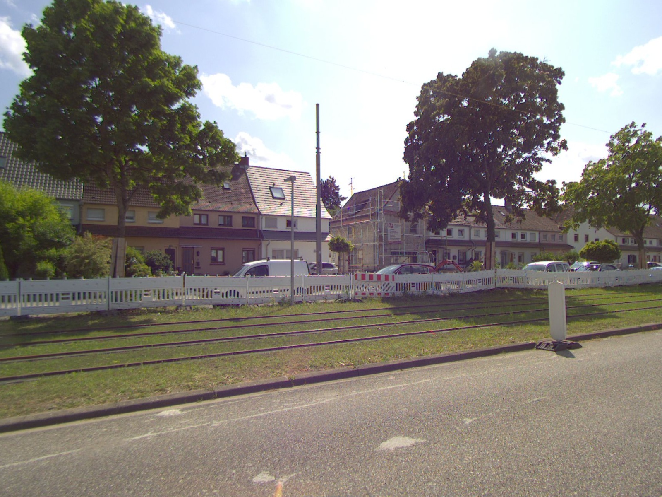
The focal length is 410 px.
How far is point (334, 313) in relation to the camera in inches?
485

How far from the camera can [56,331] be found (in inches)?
370

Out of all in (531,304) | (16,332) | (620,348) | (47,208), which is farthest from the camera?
(47,208)

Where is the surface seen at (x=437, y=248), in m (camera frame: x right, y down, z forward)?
(11.45, -0.03, 43.68)

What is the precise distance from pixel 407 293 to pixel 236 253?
19121 mm

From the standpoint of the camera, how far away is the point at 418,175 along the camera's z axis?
2069 centimetres

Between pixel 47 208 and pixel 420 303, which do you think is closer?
pixel 420 303

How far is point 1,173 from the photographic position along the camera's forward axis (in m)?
27.1

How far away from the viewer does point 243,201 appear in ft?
113

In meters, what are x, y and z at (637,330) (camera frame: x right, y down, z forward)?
(7.06, 1.81, 9.29)

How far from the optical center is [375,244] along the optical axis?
39704 millimetres

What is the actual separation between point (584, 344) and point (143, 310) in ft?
38.3

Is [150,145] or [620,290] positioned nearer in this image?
[150,145]

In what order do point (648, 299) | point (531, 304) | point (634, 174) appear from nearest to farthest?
point (531, 304)
point (648, 299)
point (634, 174)

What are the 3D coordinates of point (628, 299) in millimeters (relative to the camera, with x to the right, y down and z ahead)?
(11873, 1962, 16090)

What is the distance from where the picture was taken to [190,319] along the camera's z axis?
1110cm

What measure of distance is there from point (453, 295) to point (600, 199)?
17480 millimetres

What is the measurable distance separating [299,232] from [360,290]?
63.7 ft

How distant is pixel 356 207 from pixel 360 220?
3.66 meters

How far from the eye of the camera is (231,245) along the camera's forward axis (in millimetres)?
32794

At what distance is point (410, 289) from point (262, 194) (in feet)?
70.4

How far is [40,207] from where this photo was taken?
2315 centimetres

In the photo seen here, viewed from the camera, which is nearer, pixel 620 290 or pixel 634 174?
pixel 620 290
